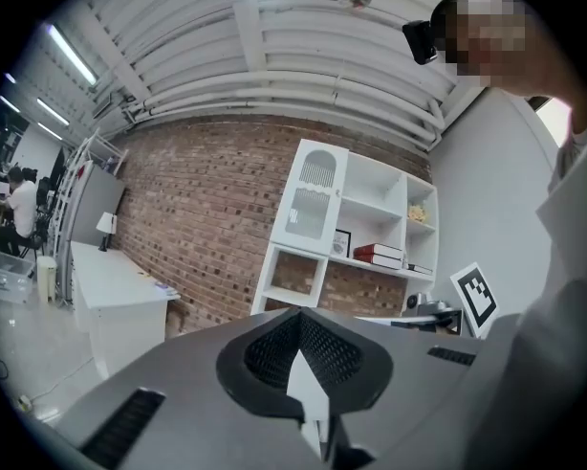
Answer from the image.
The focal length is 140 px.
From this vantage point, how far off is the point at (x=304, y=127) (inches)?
47.8
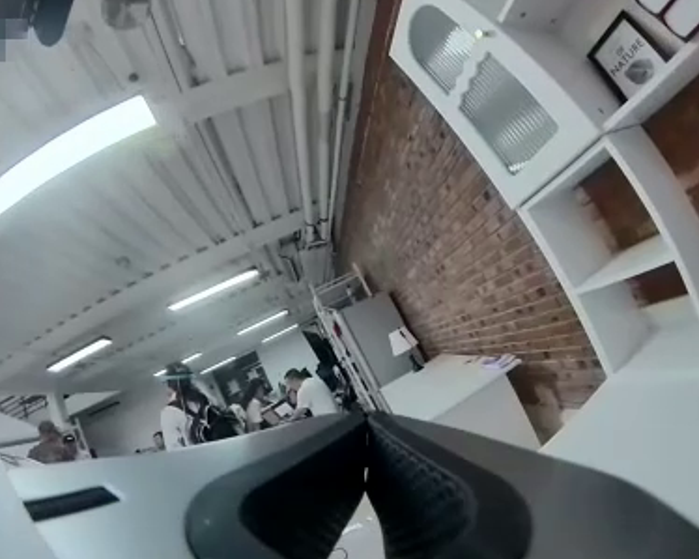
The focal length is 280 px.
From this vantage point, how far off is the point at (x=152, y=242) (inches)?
102.8
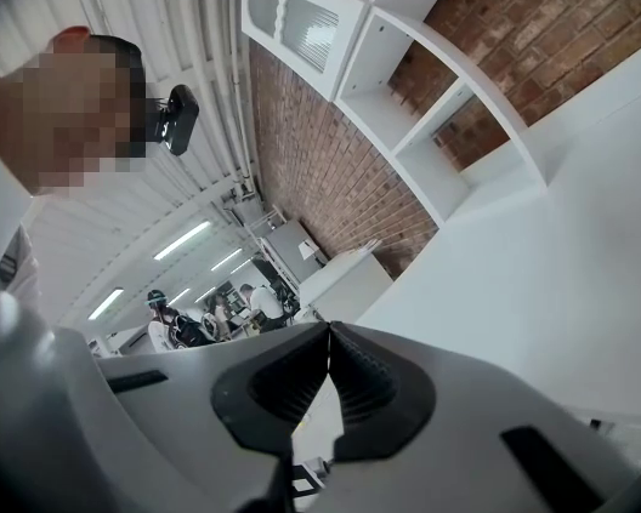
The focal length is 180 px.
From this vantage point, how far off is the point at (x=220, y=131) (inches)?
60.1
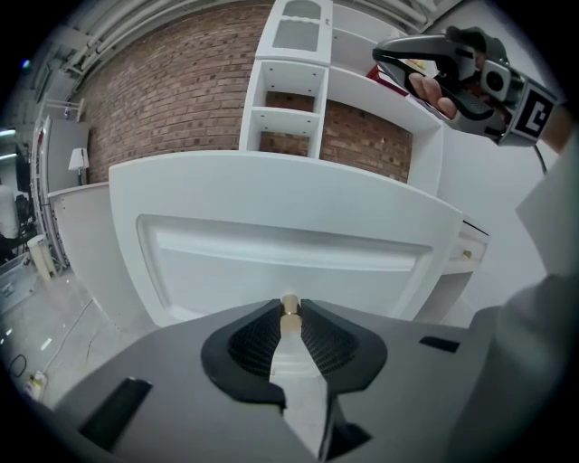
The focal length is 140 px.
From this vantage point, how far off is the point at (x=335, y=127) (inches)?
26.6
